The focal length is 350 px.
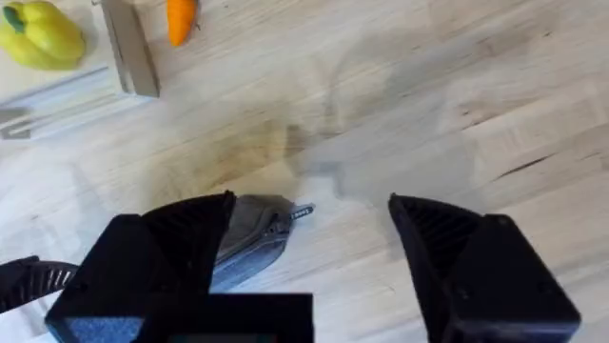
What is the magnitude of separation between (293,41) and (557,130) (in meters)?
0.28

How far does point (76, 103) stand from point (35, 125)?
0.234ft

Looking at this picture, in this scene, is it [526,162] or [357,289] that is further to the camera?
[357,289]

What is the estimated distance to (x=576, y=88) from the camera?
1.082ft

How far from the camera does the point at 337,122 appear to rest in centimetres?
37.3

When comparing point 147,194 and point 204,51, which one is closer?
point 204,51

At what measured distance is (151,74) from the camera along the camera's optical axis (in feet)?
1.31

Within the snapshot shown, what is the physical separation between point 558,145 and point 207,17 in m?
0.38

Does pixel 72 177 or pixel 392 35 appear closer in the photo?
pixel 392 35

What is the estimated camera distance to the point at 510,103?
341 mm

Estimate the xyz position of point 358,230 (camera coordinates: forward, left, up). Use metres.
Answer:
(0.386, -0.055, -0.070)

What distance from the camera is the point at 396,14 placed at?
0.35 m

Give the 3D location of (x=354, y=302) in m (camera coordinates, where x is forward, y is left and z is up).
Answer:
(0.400, -0.053, -0.156)

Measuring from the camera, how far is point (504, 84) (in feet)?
1.12

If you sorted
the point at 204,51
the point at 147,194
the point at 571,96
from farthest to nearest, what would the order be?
the point at 147,194
the point at 204,51
the point at 571,96

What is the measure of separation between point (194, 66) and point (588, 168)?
420 millimetres

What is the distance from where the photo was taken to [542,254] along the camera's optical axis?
0.36m

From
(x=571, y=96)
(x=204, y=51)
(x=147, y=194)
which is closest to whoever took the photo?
(x=571, y=96)

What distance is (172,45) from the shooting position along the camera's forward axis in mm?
393

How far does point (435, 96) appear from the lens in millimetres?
353

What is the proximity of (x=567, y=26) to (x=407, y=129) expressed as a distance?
171 millimetres

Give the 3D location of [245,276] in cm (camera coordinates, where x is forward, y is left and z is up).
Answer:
(39.2, 7.2, -12.4)

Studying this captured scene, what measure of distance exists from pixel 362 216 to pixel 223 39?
0.25 m
